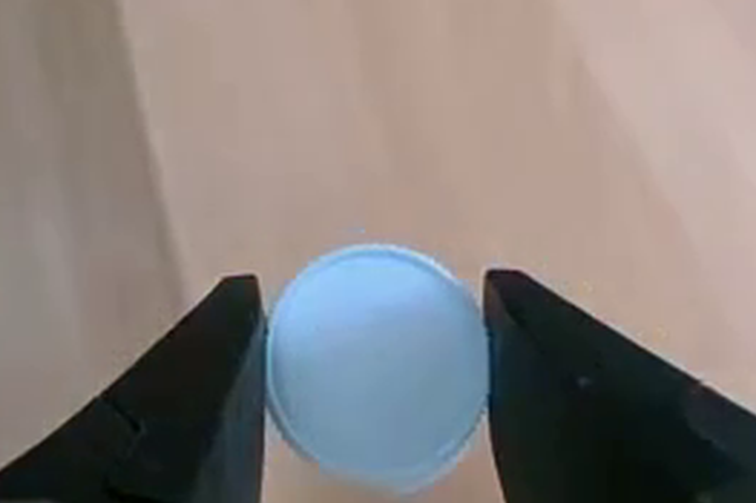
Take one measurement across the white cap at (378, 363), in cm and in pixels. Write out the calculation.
Actual span ≈ 2.6 cm
Opposite edges: (378, 245), (378, 487)
Span in the image = 487 - 245 = 242 px
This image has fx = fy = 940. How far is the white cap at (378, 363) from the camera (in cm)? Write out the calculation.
Distance = focal length · actual span / span in the image = 940 · 2.6 / 242 = 10.1 cm
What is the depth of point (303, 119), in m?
0.225
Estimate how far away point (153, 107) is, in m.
0.221
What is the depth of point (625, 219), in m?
0.221
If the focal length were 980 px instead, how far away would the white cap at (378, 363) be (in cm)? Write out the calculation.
Distance = focal length · actual span / span in the image = 980 · 2.6 / 242 = 10.5 cm
